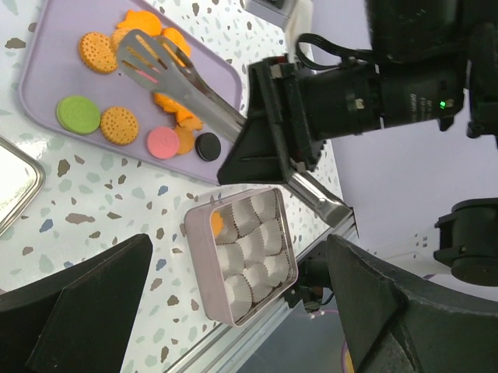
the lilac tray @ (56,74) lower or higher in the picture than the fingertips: Higher.
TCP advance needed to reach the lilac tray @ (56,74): 24 cm.
